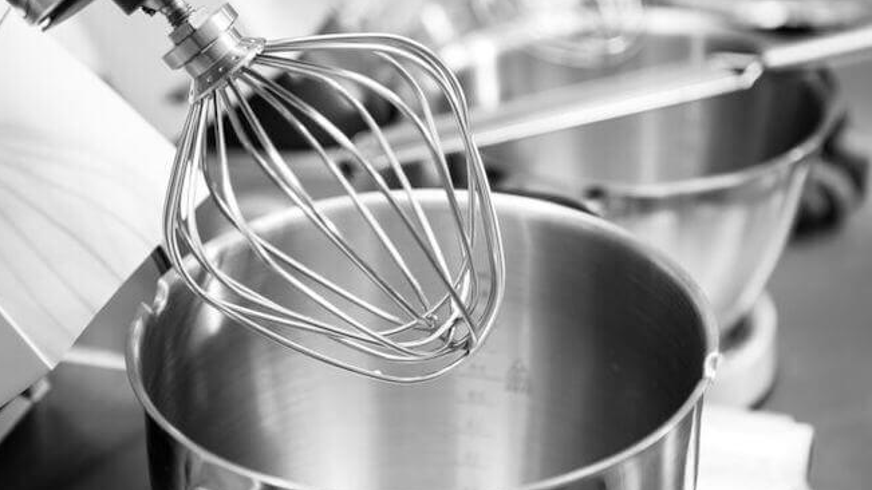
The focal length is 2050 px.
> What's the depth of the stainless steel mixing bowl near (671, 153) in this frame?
1.122 meters
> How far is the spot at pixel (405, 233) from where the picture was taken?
0.862 meters
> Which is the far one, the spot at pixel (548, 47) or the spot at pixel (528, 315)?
the spot at pixel (548, 47)
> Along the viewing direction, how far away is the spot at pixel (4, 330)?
0.762 meters
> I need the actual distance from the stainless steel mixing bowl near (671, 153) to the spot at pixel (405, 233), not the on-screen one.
0.303 meters
